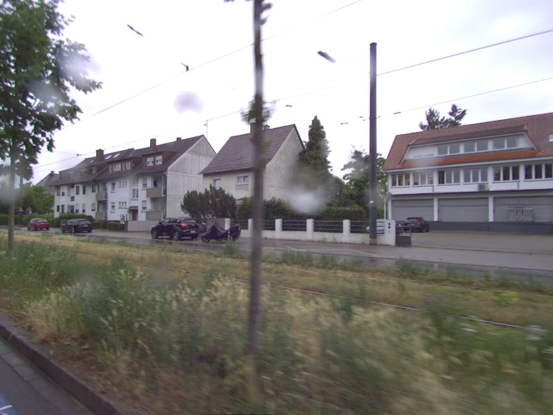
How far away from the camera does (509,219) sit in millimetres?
37713

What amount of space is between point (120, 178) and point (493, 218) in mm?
44530

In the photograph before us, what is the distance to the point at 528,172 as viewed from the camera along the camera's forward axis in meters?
43.9

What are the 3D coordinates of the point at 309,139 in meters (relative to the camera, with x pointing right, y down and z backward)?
(3.16, -6.45, -34.18)

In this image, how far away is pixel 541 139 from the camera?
3740 cm

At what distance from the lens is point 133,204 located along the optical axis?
145 feet

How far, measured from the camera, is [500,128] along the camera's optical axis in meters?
41.2

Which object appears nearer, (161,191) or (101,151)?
(161,191)

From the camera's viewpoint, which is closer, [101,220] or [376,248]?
[376,248]

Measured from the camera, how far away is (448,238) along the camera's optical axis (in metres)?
28.5

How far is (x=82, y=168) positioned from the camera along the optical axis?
183ft

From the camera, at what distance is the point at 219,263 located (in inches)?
465

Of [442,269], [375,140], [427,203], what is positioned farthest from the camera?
[427,203]

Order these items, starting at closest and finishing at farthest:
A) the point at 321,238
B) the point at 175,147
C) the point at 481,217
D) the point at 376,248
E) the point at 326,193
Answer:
the point at 376,248, the point at 321,238, the point at 326,193, the point at 481,217, the point at 175,147

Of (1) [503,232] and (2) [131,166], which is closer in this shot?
(1) [503,232]

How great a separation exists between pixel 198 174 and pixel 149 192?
6.66 metres

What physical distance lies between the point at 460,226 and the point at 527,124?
1272 centimetres

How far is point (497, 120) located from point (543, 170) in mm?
7478

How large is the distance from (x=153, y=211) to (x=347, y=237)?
94.1 ft

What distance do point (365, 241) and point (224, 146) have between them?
23.4 metres

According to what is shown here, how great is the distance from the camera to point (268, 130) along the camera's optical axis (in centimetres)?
287

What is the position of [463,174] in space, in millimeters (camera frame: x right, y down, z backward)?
(20875, -3653, -40509)

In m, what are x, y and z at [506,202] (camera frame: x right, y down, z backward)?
(24.16, -0.47, -38.37)
